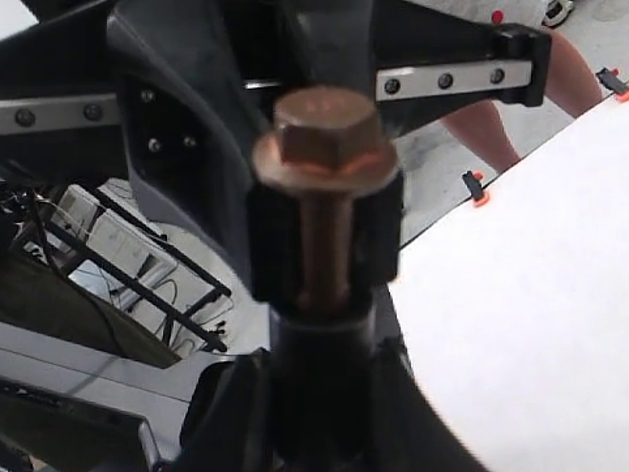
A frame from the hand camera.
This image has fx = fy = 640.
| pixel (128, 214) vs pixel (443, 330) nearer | pixel (443, 330) |
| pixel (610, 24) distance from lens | 2.06 metres |
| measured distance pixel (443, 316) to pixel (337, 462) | 0.52 metres |
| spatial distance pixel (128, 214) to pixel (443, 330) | 2.60 metres |
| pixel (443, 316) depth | 0.62 metres |
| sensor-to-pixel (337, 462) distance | 0.11 metres |
